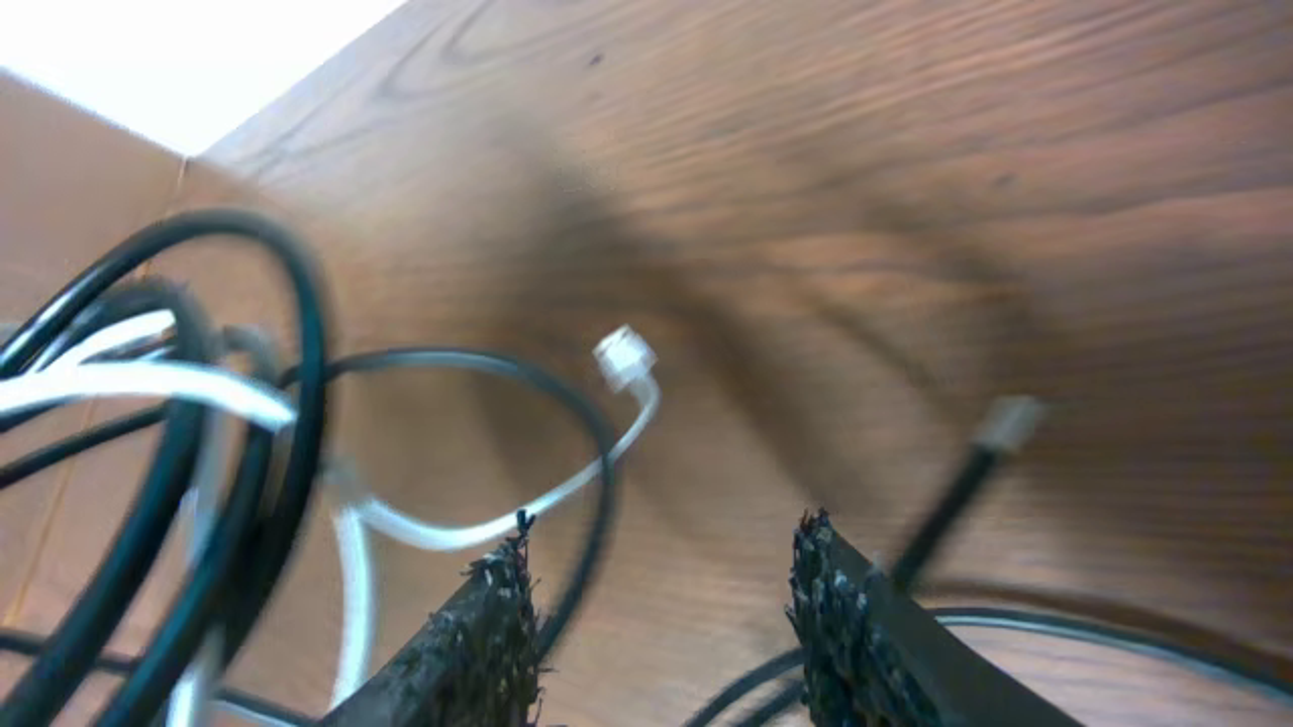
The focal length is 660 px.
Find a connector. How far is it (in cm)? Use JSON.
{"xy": [627, 356], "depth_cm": 27.5}
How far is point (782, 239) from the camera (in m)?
0.25
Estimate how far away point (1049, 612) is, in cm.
16.3
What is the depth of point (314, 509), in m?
0.39
